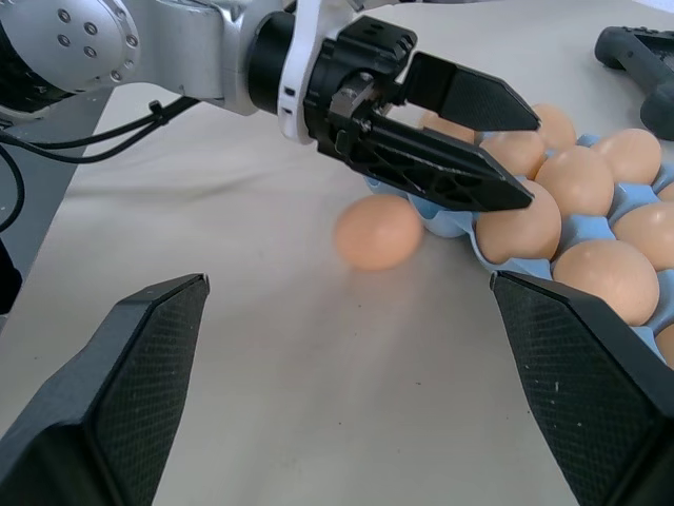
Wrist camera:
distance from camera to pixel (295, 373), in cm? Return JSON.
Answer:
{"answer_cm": 18.7}
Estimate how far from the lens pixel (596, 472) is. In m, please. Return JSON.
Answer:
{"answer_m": 0.065}
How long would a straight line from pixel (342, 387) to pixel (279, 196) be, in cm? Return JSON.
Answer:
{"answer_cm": 14.1}
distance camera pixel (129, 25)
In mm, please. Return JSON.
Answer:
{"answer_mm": 180}
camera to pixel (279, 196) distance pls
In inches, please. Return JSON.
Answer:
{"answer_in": 10.9}
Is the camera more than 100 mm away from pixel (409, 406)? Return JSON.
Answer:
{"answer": true}
